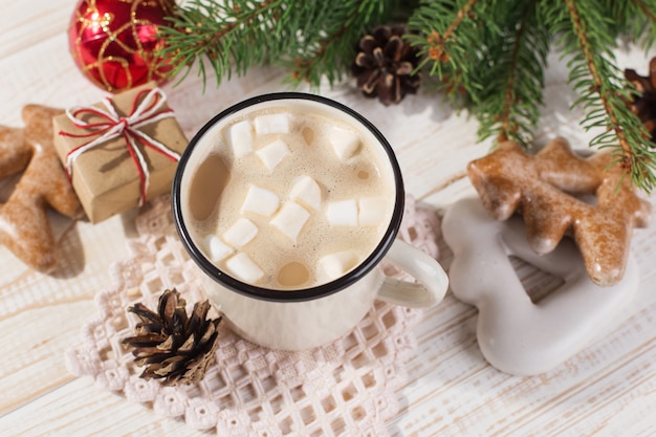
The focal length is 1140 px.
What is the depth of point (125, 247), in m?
0.481
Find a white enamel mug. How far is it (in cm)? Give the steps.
Position in the image: (319, 300)
Edges: (189, 145), (428, 306)
Span in the image = √((428 − 189)² + (306 − 145)²) = 288 px
Actual span ≈ 10.6 cm
Distance = focal length × actual span / span in the image = 1140 × 10.6 / 288 = 42.0 cm
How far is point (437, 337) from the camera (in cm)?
47.5
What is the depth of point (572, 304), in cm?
46.6
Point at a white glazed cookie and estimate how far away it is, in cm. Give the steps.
Position in the image: (509, 301)
Edges: (442, 230), (591, 339)
Span in the image = √((591 − 442)² + (339 − 230)²) = 185 px
Actual span ≈ 7.6 cm
Distance = focal length × actual span / span in the image = 1140 × 7.6 / 185 = 46.8 cm
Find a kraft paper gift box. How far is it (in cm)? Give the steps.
Position in the image: (113, 155)
Edges: (75, 192), (167, 106)
Span in the image = √((167 − 75)² + (192 − 106)²) = 126 px
Actual span ≈ 5.1 cm
Distance = focal length × actual span / span in the image = 1140 × 5.1 / 126 = 46.1 cm
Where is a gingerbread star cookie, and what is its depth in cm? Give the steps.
Position in the image: (564, 201)
Edges: (478, 159), (629, 235)
Span in the image = √((629 − 478)² + (235 − 159)²) = 169 px
Actual span ≈ 7.0 cm
Distance = focal length × actual span / span in the image = 1140 × 7.0 / 169 = 47.2 cm
